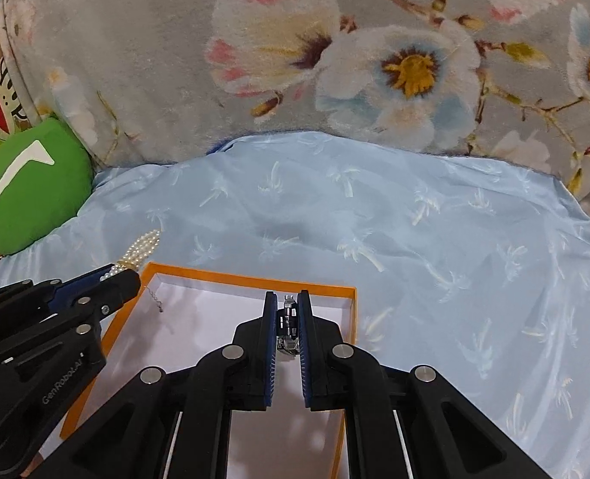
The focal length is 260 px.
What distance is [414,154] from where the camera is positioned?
0.315 metres

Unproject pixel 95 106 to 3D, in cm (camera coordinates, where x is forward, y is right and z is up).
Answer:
(33.5, -35.9, 24.1)

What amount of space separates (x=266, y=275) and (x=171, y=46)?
0.330m

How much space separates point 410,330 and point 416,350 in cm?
1.9

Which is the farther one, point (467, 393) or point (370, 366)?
point (467, 393)

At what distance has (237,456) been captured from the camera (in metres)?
0.139

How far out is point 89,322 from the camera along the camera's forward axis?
87mm

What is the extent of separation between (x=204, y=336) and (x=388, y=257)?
19.4cm

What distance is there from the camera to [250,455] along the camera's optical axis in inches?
5.54

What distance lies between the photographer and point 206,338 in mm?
216

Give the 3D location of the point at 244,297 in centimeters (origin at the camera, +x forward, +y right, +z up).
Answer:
(24.6, -4.8, -5.6)

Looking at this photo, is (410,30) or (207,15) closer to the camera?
(410,30)

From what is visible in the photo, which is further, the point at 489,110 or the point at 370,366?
the point at 489,110

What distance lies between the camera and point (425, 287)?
23.2 cm

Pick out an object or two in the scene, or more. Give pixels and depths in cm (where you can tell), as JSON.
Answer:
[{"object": "silver metal watch band", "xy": [287, 324]}, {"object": "pearls", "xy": [140, 249], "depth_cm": 16.1}]

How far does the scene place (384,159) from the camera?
0.312m

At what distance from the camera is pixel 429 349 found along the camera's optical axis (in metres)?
0.190

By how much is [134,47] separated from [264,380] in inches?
17.00
